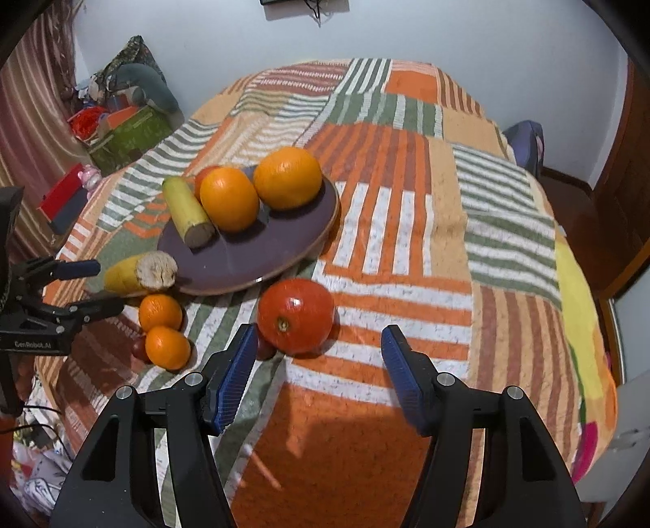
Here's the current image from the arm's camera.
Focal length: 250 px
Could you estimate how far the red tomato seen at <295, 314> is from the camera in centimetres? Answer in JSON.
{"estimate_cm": 13.3}
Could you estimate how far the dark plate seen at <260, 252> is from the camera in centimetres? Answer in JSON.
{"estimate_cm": 21.4}
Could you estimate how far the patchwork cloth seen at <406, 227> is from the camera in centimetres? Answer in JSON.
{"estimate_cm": 20.5}
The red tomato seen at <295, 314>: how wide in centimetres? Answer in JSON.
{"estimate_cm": 4.5}
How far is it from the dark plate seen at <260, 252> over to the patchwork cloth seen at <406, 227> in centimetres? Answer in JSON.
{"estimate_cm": 12.8}
